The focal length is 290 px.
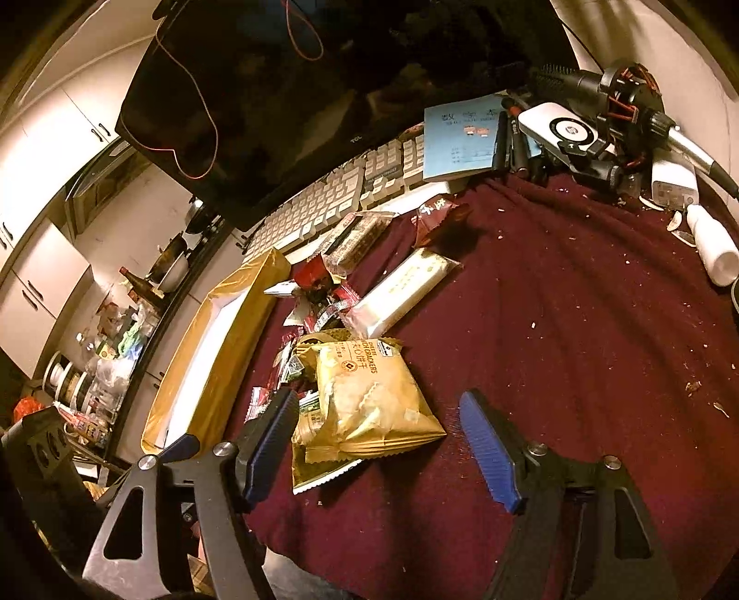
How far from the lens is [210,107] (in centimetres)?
29.7

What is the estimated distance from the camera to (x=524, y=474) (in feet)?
0.202

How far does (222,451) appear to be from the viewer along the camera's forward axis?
6.8 cm

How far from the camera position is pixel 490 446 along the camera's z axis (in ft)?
0.263

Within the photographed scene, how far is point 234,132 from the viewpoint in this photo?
1.120ft

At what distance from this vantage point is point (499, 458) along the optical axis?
7.2 centimetres

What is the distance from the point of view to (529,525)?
1.74 inches
